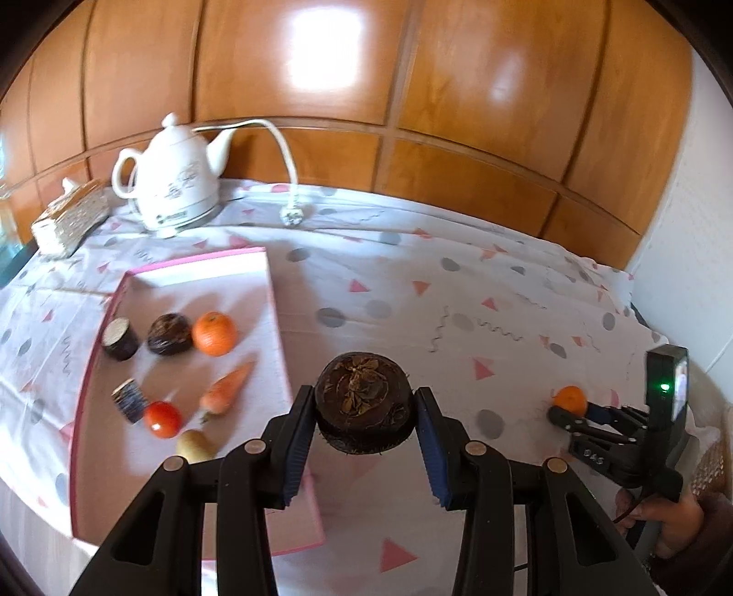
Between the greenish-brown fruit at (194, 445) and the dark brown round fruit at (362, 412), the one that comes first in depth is the dark brown round fruit.
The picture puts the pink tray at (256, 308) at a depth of 0.273 meters.
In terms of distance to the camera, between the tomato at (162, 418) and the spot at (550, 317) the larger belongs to the spot at (550, 317).
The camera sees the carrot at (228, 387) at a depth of 0.192 meters.
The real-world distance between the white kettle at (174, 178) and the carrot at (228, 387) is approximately 0.339 meters.
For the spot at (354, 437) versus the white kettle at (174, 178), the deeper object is the white kettle at (174, 178).
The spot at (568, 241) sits 0.528 meters from the camera.
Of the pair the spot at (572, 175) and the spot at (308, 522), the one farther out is the spot at (572, 175).
